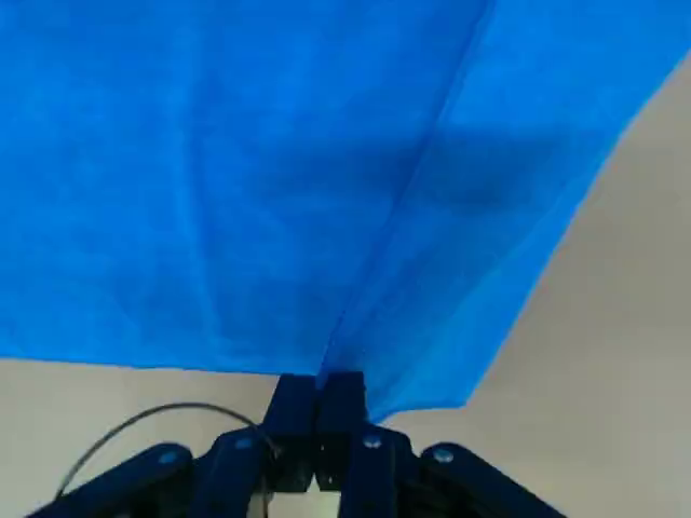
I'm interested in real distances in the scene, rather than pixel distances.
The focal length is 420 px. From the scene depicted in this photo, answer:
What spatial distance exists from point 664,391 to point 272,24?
37.8cm

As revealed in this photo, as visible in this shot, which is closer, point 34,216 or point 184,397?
point 34,216

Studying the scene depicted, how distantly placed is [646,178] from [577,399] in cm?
17.6

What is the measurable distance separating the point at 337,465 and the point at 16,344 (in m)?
0.39

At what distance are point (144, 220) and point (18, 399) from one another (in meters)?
0.26

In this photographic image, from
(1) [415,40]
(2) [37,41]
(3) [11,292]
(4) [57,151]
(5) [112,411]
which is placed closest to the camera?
(1) [415,40]

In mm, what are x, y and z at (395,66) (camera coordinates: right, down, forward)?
(27, -115, 243)

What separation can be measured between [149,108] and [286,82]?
9.2cm

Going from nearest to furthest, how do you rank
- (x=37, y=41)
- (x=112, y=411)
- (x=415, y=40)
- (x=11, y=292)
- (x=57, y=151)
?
(x=415, y=40), (x=37, y=41), (x=57, y=151), (x=11, y=292), (x=112, y=411)

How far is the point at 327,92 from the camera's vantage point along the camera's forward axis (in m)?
0.25

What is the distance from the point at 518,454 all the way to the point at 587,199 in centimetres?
22.6

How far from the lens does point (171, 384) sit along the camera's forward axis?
37.0cm

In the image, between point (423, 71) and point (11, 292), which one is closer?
point (423, 71)

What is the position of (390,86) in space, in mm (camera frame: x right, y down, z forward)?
(25, -105, 248)

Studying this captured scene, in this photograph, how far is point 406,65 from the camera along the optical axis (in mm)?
242

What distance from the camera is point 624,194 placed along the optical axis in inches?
10.33

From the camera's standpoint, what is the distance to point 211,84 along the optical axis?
10.15 inches

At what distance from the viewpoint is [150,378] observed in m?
0.37

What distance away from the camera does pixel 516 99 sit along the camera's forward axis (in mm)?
236

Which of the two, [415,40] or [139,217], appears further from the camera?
[139,217]

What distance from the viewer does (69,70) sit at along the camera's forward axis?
0.26 metres

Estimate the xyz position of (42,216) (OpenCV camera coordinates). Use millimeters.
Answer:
(-229, -35, 309)

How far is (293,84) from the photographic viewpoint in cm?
25.3
